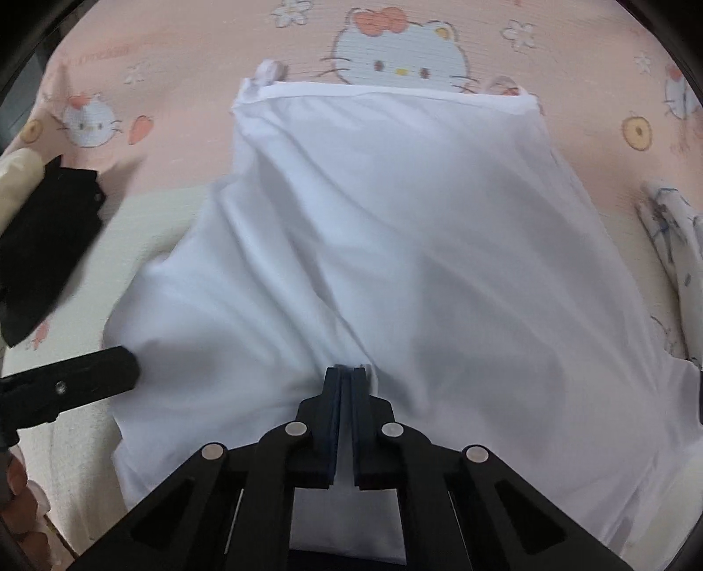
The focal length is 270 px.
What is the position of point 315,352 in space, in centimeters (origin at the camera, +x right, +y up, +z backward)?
(-1.7, -2.4, -12.5)

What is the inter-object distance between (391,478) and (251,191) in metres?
0.17

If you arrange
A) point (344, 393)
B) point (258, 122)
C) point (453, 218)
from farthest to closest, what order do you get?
point (258, 122) → point (453, 218) → point (344, 393)

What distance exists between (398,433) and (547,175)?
0.741 ft

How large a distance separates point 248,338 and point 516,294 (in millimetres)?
145

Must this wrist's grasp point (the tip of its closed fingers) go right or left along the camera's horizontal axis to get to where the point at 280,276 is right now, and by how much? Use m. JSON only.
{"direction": "left", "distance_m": 0.037}

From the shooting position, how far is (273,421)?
111mm

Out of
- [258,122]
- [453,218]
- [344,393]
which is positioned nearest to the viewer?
[344,393]

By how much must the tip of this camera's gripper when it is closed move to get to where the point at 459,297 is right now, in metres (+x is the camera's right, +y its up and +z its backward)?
(0.055, 0.038, -0.002)

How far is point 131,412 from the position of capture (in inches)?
4.25

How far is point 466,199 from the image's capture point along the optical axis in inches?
6.09

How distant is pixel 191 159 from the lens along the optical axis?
20.4 centimetres

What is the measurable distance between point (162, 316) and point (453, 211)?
0.19 metres

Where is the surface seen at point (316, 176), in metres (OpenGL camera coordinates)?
(-0.023, 0.084, -0.167)

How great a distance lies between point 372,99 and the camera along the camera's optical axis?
21.0cm

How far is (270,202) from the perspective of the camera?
0.16 meters

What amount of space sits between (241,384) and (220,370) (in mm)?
14

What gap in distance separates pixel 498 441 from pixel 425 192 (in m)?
0.15

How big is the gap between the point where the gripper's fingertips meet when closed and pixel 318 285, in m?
0.05

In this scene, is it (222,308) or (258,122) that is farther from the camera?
(258,122)

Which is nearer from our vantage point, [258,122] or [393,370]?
[393,370]

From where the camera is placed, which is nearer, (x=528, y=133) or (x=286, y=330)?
(x=286, y=330)

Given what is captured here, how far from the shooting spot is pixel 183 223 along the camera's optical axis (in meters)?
0.17

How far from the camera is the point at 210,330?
12.9 centimetres

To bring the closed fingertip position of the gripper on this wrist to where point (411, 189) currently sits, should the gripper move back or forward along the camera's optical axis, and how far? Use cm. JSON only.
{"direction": "forward", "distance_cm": 3.0}

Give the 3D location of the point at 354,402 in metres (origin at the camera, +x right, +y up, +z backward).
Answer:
(0.002, -0.038, -0.094)

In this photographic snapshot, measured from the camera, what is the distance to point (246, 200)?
15.7 cm
